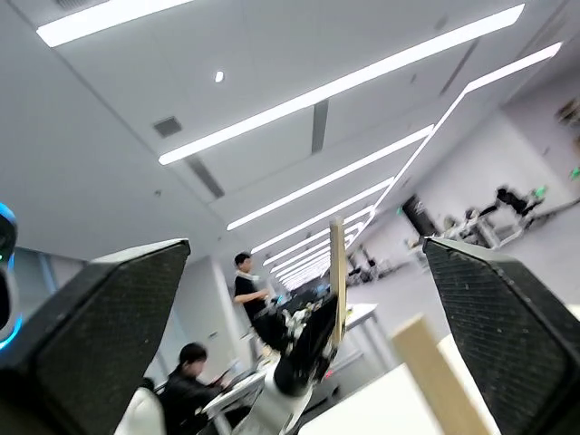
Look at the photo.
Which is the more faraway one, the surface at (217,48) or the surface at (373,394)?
the surface at (217,48)
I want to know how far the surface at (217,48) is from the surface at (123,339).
around 81.4 in
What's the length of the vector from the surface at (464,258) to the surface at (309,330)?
around 10.6 in
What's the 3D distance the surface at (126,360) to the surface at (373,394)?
around 31.6 in
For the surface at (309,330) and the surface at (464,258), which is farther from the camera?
the surface at (309,330)
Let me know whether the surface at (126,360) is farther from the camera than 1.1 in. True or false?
true
